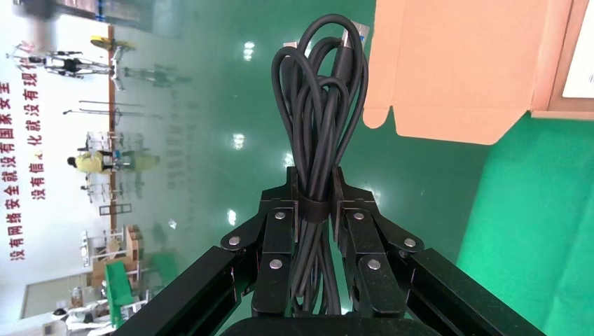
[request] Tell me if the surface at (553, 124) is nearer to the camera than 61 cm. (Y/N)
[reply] Y
